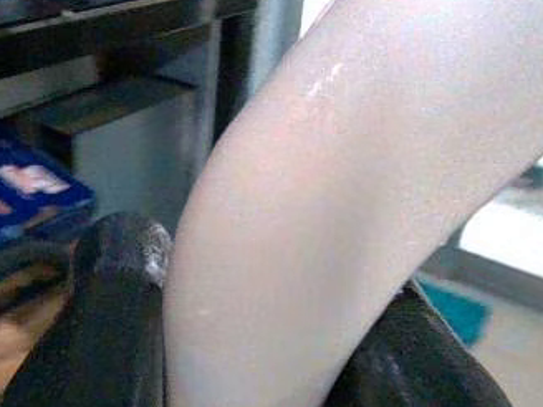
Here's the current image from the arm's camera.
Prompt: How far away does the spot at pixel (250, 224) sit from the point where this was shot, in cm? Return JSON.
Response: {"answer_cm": 6.1}

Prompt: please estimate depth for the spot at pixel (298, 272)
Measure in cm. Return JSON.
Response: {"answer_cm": 6.2}

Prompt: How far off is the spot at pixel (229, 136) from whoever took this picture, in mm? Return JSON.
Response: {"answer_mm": 66}

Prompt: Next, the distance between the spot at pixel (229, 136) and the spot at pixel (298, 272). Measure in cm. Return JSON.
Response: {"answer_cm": 1.5}

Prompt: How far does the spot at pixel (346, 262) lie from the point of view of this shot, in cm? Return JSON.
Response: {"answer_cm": 6.2}

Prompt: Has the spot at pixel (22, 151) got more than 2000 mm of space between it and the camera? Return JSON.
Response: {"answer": false}

